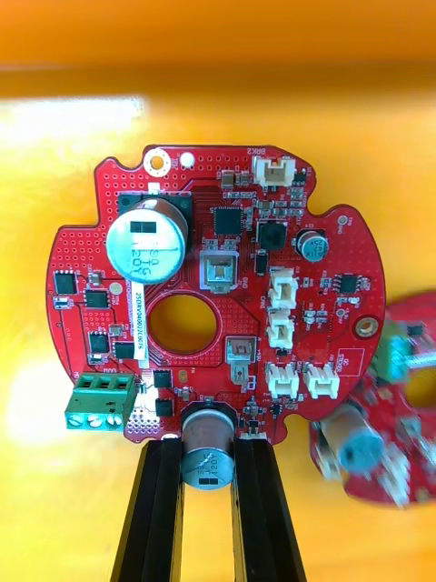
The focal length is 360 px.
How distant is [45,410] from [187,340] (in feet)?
0.190

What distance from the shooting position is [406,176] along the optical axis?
0.105 m

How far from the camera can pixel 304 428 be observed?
0.458 feet

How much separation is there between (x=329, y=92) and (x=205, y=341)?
8.2cm

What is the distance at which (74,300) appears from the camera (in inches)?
3.91

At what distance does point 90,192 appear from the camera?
3.88 inches

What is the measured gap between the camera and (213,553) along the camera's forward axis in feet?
0.555

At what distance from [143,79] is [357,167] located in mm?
64

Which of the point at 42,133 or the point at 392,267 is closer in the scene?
the point at 42,133

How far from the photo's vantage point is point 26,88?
88 mm

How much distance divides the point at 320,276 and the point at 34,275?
0.274 feet

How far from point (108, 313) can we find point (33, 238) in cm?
3.1

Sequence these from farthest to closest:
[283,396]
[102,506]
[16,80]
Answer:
[102,506] > [283,396] > [16,80]

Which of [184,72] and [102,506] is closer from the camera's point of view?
[184,72]

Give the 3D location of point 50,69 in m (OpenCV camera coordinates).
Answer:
(-0.039, -0.052, 0.087)

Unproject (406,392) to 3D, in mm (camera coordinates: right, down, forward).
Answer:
(73, 41, 132)

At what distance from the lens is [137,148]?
0.095 m

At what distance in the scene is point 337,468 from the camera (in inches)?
4.92

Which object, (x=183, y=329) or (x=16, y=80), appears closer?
(x=16, y=80)

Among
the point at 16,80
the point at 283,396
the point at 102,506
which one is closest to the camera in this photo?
the point at 16,80

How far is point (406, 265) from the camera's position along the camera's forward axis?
117 millimetres

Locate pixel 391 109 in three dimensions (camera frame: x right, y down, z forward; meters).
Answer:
(0.050, -0.048, 0.097)

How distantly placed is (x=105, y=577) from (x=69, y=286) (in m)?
0.158
